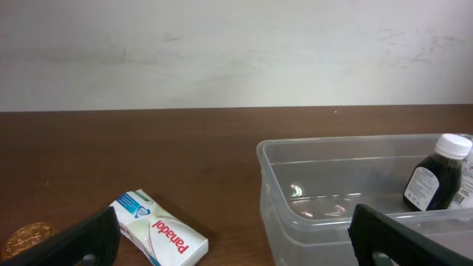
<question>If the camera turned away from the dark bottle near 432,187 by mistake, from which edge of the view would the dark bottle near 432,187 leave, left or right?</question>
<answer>right</answer>
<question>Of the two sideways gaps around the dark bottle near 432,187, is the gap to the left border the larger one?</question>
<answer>yes</answer>
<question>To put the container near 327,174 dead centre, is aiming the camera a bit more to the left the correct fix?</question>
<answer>no</answer>
